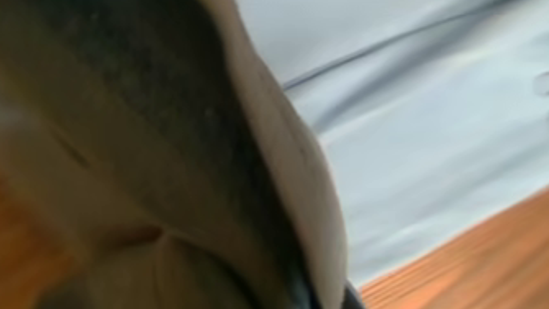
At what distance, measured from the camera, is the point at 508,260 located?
0.904 ft

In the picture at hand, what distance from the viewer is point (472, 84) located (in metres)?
0.233

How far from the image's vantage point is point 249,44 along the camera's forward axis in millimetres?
209

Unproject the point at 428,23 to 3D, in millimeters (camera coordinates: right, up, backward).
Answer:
(66, 56, -221)

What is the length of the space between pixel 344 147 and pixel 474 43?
0.239 ft

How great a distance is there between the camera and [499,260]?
0.900ft

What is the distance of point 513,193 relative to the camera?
0.260 m

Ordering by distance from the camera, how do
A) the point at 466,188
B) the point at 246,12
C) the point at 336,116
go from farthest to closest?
the point at 466,188
the point at 336,116
the point at 246,12

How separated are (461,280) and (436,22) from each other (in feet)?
0.439

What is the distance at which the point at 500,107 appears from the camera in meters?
0.238

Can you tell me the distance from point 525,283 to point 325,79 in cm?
15.9

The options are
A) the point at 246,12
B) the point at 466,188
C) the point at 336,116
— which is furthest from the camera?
the point at 466,188

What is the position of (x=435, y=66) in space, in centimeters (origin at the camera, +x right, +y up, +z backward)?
(7.0, 3.9, -22.9)

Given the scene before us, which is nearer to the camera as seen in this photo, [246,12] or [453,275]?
[246,12]

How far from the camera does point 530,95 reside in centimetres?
23.6

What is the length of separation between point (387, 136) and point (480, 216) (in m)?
0.068

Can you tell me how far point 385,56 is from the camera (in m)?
0.224

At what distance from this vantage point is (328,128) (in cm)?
23.2

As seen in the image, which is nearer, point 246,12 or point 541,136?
point 246,12

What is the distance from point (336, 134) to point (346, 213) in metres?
0.039

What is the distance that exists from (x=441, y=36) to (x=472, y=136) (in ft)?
0.164

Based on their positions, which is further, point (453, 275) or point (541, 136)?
point (453, 275)

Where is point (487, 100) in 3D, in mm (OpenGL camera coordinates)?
(96, 24, -236)
